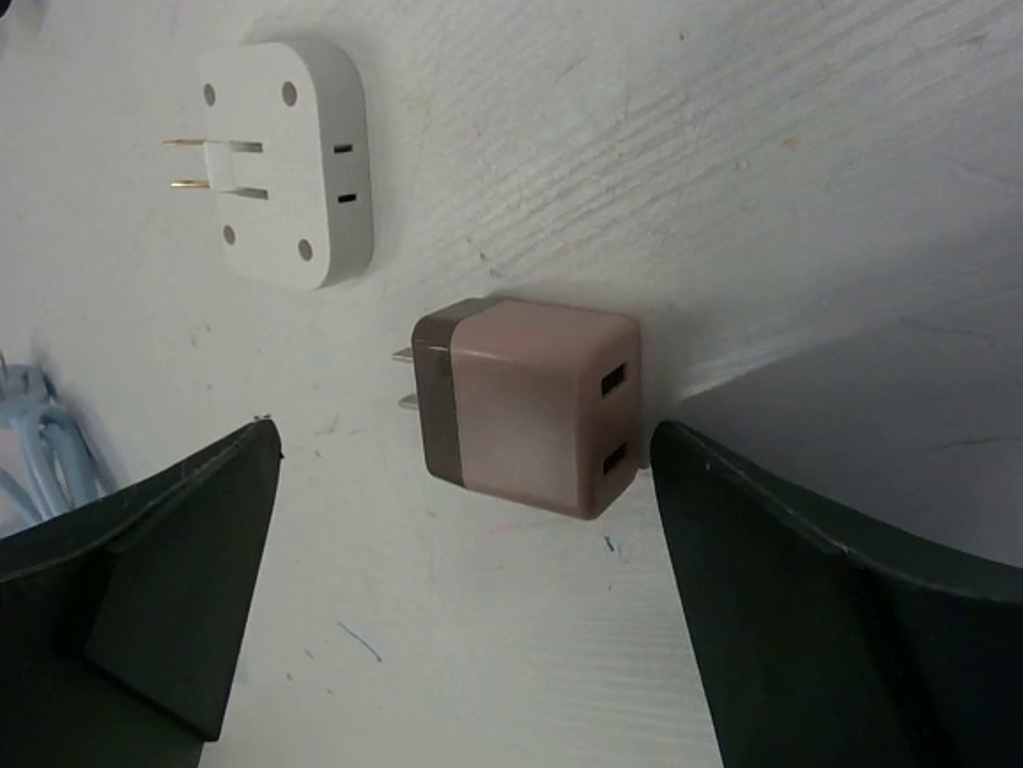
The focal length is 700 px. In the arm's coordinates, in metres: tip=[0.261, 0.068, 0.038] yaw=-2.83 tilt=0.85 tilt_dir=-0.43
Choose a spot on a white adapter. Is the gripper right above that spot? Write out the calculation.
White adapter: at (285, 103)
Where the gripper would land: (471, 434)
Error right in the image ≈ -0.067 m
Error up in the image ≈ 0.068 m
Image right, in the arm's axes = (cos(yaw), sin(yaw)) = (cos(-2.83), sin(-2.83)) = (-0.952, -0.307)
Image up, in the arm's axes = (-sin(yaw), cos(yaw)) = (0.307, -0.952)
Move = error right * image right + error up * image up = -0.067 * (-0.952, -0.307) + 0.068 * (0.307, -0.952) = (0.085, -0.044) m
Goal = tip + move = (0.261, 0.068) + (0.085, -0.044) = (0.346, 0.024) m
Distance to move = sqrt(0.085^2 + (-0.044)^2) = 0.096 m
Lined up (within 0.02 m)? 0.096 >= 0.02, so no
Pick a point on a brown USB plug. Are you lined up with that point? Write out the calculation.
Brown USB plug: at (530, 386)
Where the gripper would land: (471, 434)
Error right in the image ≈ 0.014 m
Error up in the image ≈ 0.014 m
Image right, in the arm's axes = (cos(yaw), sin(yaw)) = (cos(-2.83), sin(-2.83)) = (-0.952, -0.307)
Image up, in the arm's axes = (-sin(yaw), cos(yaw)) = (0.307, -0.952)
Move = error right * image right + error up * image up = 0.014 * (-0.952, -0.307) + 0.014 * (0.307, -0.952) = (-0.009, -0.018) m
Goal = tip + move = (0.261, 0.068) + (-0.009, -0.018) = (0.252, 0.050) m
Distance to move = sqrt((-0.009)^2 + (-0.018)^2) = 0.02012 m
Lined up (within 0.02 m)? 0.02012 >= 0.02, so no
